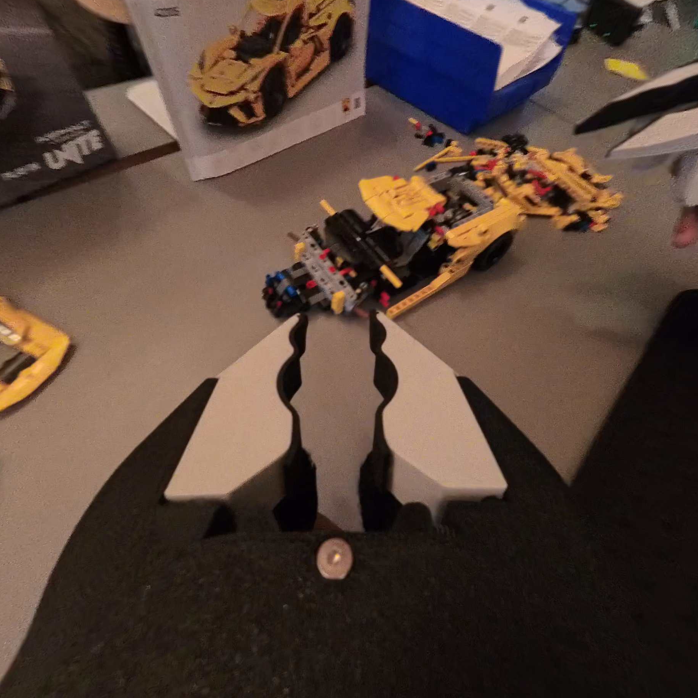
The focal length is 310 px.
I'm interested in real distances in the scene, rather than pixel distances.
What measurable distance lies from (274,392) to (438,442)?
4.6cm

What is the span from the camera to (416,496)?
2.71 inches

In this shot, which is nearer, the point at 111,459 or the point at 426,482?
the point at 426,482

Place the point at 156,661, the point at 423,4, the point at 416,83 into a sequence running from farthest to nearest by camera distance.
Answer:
the point at 423,4, the point at 416,83, the point at 156,661

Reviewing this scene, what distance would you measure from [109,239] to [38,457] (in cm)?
19.8

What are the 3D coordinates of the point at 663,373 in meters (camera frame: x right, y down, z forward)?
(0.262, 0.020, 0.266)

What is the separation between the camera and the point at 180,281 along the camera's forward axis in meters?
0.274

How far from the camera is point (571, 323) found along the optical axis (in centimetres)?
30.7

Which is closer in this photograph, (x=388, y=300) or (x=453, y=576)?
(x=453, y=576)

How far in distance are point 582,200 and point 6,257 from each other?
1.958ft

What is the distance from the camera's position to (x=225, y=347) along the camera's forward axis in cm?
25.1

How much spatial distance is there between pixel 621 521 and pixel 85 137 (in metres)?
0.558

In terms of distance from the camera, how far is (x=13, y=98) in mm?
250

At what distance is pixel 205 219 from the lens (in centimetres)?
31.2

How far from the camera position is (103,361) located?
0.762 feet

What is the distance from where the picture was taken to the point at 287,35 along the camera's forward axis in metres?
0.306

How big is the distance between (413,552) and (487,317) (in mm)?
283

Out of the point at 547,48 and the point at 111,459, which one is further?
the point at 547,48

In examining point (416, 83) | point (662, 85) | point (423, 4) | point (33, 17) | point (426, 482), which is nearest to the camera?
point (426, 482)

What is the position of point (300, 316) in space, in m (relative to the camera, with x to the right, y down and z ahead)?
(-0.022, -0.015, 0.134)

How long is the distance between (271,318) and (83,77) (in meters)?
2.110

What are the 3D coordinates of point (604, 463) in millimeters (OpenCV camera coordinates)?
(179, 81, 224)

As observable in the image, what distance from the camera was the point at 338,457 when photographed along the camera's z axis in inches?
8.81
